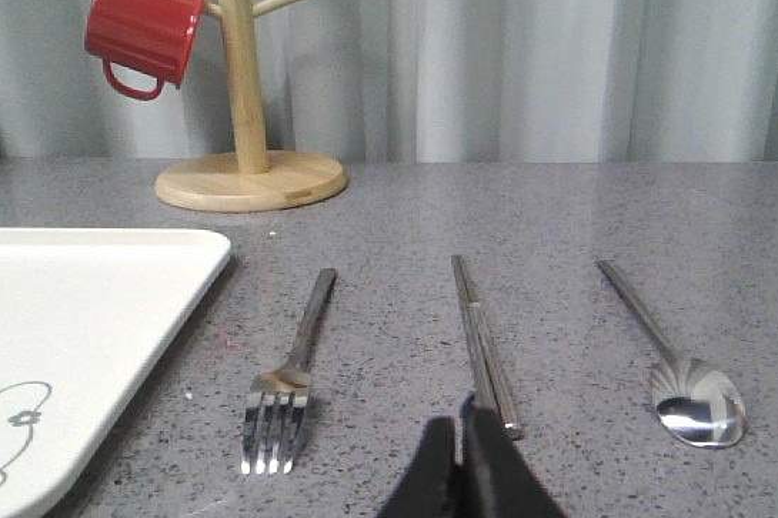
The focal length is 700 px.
Query: How far across, left or right, is the spoon from the jaws?
A. right: 3.9 inches
B. left: 3.9 inches
Result: A.
Query: remaining gripper advance to the spoon?
A. 6.3 inches
B. 13.3 inches
Result: A.
